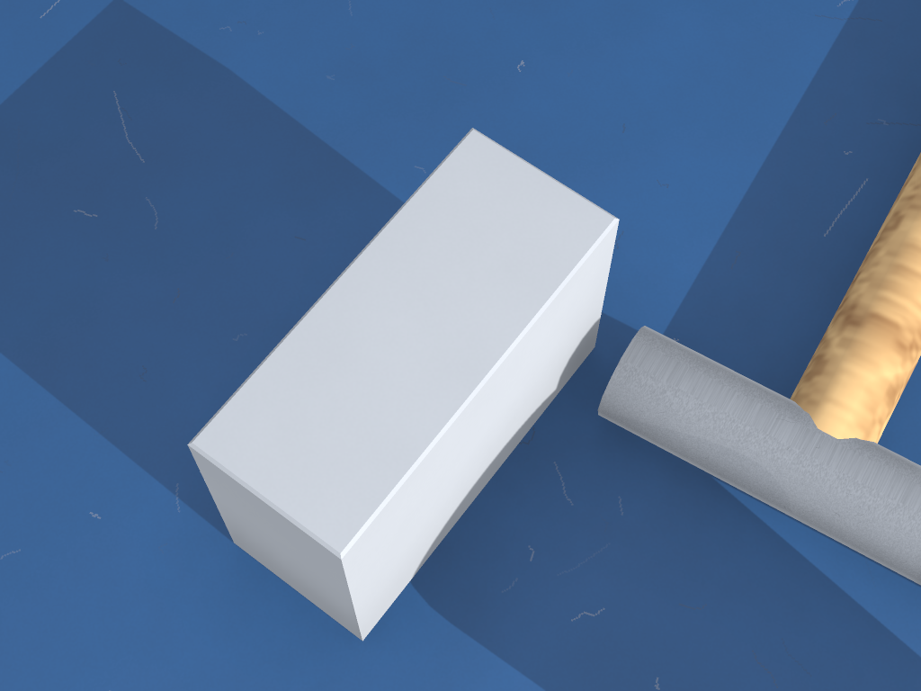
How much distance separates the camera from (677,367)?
36.3 centimetres

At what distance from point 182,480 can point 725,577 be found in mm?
146

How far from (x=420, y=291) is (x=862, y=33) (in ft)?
0.66

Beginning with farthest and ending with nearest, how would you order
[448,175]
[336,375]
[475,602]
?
[475,602]
[448,175]
[336,375]

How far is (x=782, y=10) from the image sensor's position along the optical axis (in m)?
0.45

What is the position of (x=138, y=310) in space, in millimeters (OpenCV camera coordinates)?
(-92, -10, 401)

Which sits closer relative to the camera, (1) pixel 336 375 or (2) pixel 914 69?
(1) pixel 336 375

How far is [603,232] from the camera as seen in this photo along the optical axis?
1.082 ft

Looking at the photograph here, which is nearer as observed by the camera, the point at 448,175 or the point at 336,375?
the point at 336,375

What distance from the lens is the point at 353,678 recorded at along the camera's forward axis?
355 mm

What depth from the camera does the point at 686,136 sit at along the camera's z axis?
0.43 meters

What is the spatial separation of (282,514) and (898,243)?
18.8cm

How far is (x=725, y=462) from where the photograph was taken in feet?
1.18

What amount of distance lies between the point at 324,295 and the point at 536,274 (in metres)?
0.05

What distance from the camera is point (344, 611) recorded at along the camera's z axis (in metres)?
0.34

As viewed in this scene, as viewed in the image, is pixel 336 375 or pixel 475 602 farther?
pixel 475 602

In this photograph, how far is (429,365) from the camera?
12.39 inches

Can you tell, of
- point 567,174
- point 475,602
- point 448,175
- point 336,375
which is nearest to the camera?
point 336,375

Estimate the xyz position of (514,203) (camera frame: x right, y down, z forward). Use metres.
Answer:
(0.013, -0.034, 0.333)

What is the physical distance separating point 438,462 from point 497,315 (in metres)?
0.04

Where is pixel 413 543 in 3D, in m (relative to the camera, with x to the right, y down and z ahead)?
(-0.012, 0.048, 0.344)

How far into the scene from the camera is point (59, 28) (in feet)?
1.46

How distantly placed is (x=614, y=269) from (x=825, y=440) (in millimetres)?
84
